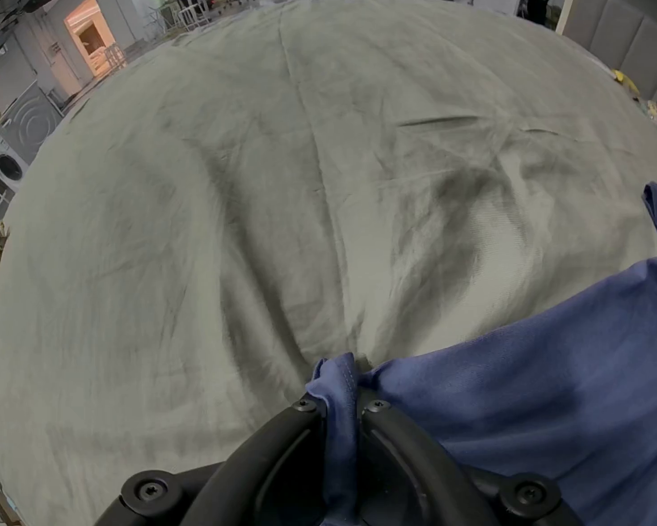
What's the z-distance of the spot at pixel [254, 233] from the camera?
Roughly 11.9 cm
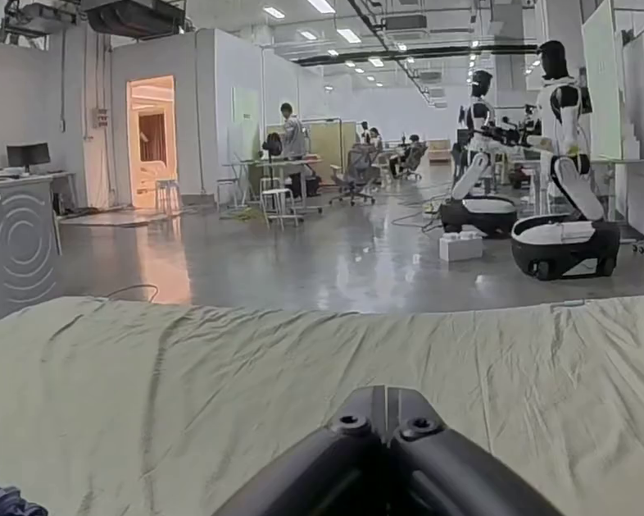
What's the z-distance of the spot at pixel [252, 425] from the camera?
Roughly 73.6 cm
